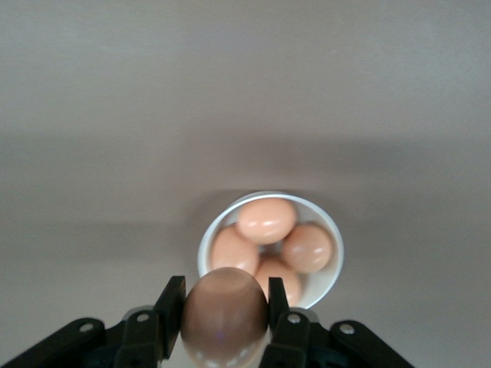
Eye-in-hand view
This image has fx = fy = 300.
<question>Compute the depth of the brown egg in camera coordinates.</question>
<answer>5.3 inches</answer>
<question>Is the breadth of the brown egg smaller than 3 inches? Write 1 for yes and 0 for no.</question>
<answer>1</answer>
